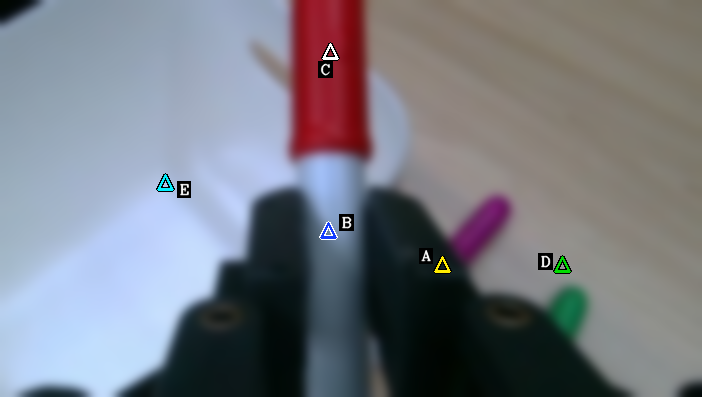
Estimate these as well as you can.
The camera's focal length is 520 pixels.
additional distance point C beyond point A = 1.3 inches
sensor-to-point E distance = 12.9 inches
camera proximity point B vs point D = Point B
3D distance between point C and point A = 2.1 inches
